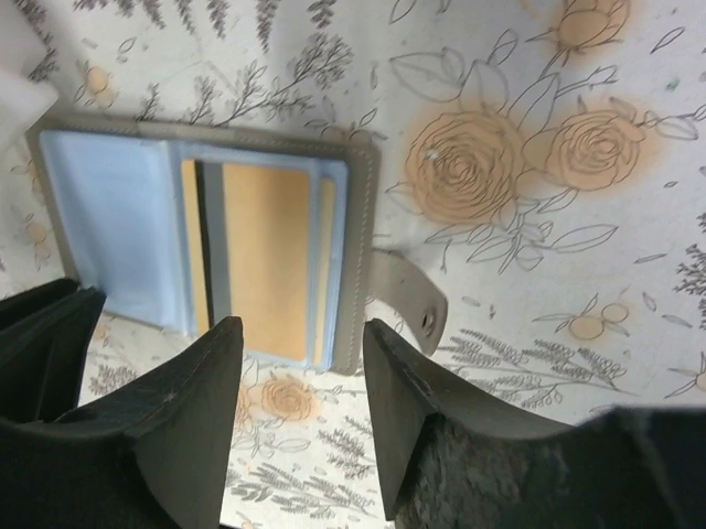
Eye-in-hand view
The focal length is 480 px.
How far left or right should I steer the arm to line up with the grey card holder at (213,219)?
That's 0.039 meters to the left.
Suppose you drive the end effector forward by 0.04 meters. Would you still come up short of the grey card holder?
yes
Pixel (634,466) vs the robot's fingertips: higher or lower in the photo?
Pixel (634,466) is lower in the photo.
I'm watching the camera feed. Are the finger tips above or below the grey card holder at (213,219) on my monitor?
In the image, the finger tips are below the grey card holder at (213,219).
